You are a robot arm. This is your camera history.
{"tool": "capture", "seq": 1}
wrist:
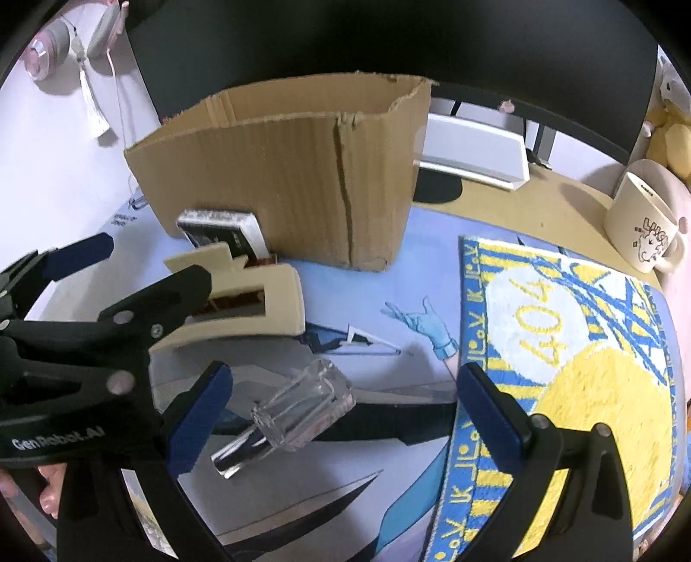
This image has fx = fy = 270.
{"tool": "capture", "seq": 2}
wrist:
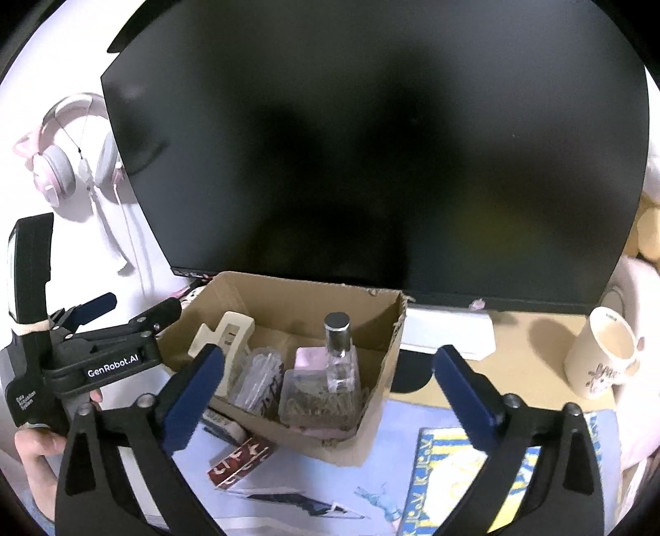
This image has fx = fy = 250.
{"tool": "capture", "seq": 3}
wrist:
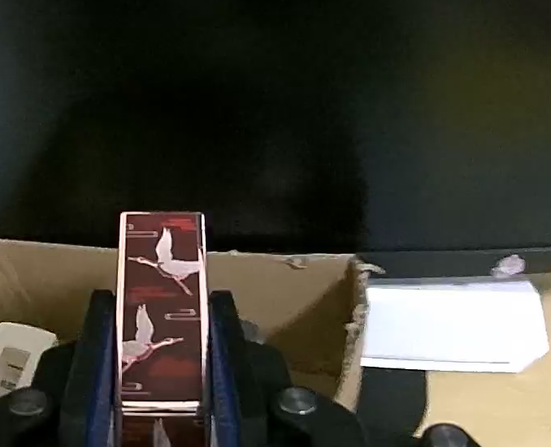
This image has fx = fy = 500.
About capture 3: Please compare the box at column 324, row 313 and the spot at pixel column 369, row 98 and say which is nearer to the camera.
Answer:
the spot at pixel column 369, row 98
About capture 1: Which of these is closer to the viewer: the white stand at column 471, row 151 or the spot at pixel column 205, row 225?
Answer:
the spot at pixel column 205, row 225
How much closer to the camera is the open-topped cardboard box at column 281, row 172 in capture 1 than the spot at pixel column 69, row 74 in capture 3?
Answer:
0.073 meters
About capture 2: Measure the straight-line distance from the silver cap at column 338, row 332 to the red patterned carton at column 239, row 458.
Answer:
about 0.171 meters
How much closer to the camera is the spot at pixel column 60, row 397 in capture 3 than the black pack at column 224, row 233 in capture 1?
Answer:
0.078 meters
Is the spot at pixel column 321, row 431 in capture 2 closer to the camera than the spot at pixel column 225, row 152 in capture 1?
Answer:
no
